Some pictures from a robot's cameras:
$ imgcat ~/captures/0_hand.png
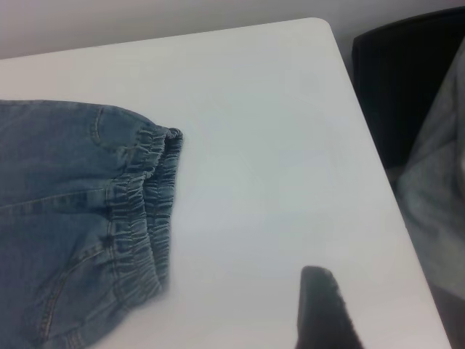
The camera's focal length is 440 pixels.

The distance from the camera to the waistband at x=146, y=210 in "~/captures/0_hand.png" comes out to 50 centimeters.
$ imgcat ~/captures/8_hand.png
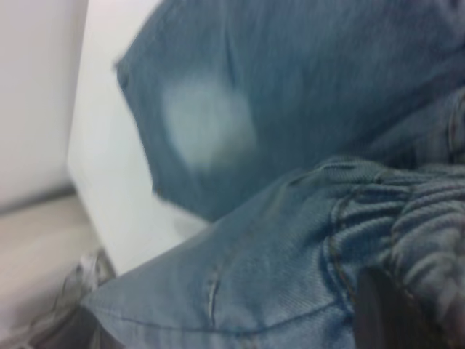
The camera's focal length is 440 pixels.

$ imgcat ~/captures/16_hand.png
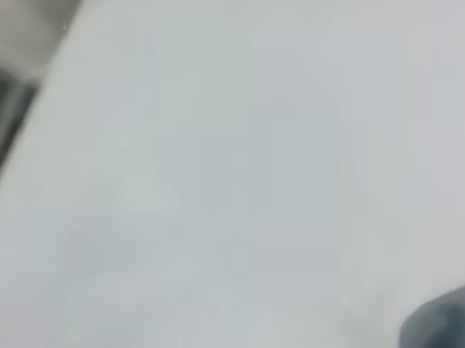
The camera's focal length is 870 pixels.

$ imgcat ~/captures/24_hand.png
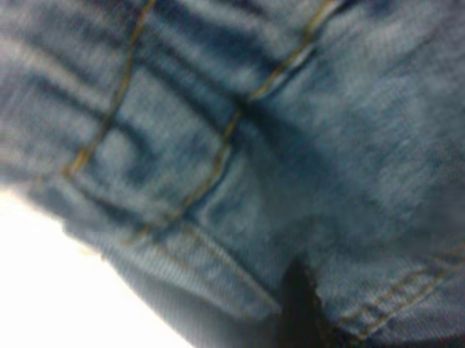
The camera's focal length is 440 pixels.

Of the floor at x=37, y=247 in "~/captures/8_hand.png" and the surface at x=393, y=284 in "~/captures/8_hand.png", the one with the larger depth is the floor at x=37, y=247 in "~/captures/8_hand.png".
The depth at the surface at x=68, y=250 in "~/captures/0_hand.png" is 48 centimeters.
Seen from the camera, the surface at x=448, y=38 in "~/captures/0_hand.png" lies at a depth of 79 centimeters.
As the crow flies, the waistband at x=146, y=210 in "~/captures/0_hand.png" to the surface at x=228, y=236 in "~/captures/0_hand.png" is 10 centimeters.
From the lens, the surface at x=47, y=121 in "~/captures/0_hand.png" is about 62 centimeters away.
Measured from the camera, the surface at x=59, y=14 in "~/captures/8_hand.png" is 62 centimeters away.
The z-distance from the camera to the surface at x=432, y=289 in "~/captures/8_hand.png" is 11 centimeters.
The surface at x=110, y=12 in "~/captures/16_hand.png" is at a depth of 76 centimeters.
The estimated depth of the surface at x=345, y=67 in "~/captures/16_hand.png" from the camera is 52 centimeters.
